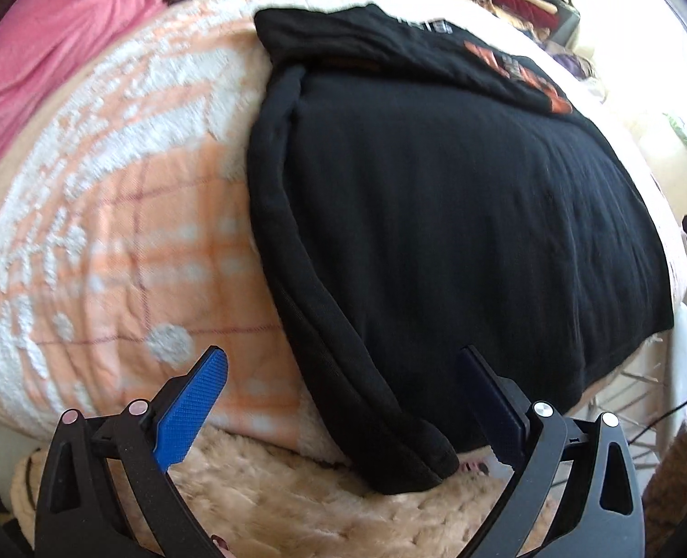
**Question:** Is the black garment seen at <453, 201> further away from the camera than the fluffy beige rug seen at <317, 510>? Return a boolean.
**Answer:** true

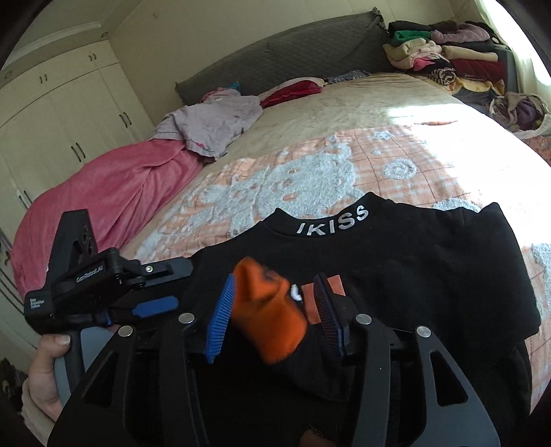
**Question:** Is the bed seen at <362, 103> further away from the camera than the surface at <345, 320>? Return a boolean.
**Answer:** true

